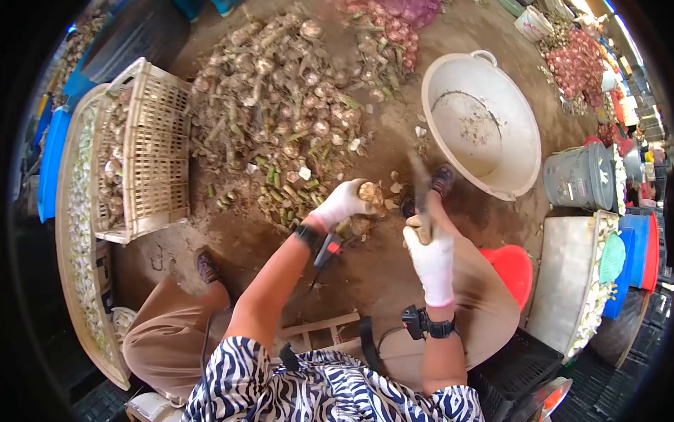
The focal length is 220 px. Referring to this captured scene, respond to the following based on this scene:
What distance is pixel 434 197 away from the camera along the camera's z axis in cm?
58.3

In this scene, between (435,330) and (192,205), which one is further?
(192,205)

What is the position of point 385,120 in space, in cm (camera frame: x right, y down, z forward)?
(16.5, -31.2, 69.5)

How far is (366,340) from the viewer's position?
1.544 feet

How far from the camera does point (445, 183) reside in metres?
0.653

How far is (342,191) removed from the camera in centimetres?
43.9

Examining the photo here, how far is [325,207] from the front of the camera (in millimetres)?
426

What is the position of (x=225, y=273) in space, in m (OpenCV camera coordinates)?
(-0.383, 0.210, 0.658)

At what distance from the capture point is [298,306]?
0.679 meters

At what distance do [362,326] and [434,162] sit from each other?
1.912ft

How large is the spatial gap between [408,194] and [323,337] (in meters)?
0.560

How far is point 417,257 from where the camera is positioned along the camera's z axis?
306mm

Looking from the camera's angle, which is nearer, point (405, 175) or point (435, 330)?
point (435, 330)

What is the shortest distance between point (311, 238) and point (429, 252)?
0.711 ft

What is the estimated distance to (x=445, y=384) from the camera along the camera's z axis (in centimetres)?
25.7

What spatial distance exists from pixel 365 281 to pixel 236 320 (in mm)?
471

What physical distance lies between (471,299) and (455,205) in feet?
1.283

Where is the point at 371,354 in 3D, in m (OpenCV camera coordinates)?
(0.074, 0.326, 0.416)

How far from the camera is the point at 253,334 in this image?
0.932ft

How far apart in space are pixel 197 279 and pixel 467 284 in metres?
0.875
